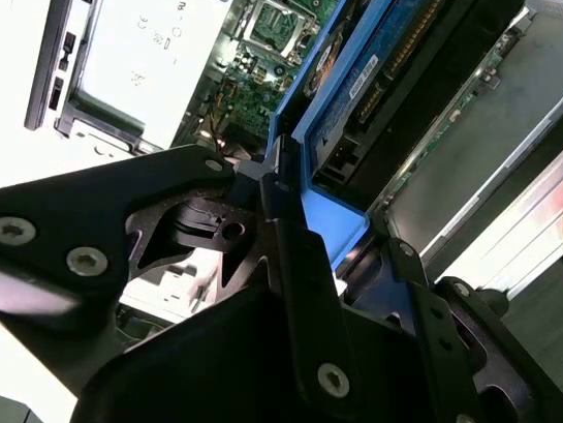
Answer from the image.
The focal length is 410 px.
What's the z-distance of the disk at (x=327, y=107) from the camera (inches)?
About 6.1 in.
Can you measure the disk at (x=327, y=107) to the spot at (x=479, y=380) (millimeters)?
The distance is about 103 mm.
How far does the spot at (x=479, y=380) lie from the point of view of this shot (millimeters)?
It's roughly 104 mm from the lens.
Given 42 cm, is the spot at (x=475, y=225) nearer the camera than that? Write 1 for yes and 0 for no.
1
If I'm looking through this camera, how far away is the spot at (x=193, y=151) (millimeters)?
Around 110 mm.
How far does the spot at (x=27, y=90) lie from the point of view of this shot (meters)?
Roughly 0.293 m from the viewpoint.
